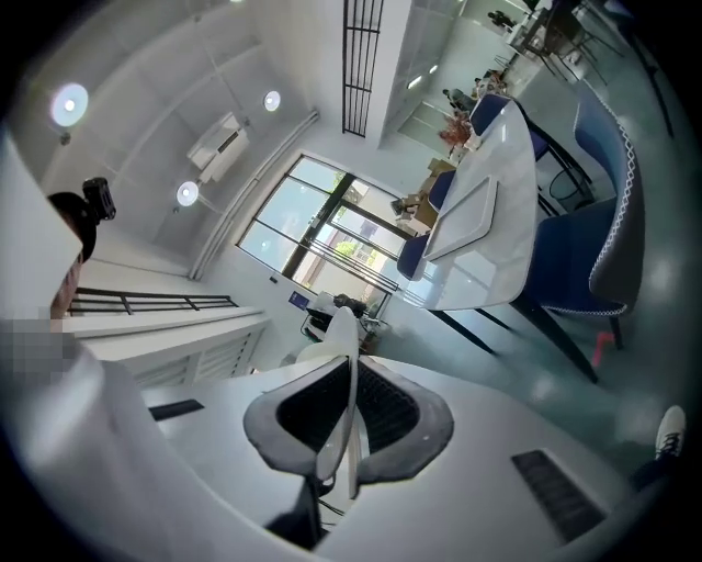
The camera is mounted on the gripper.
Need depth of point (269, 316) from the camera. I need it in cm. 380
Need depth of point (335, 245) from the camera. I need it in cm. 432
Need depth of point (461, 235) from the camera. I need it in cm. 52
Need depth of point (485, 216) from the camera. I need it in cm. 39
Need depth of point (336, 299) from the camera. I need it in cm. 342
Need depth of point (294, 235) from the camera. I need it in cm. 426
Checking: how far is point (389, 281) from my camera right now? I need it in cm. 416
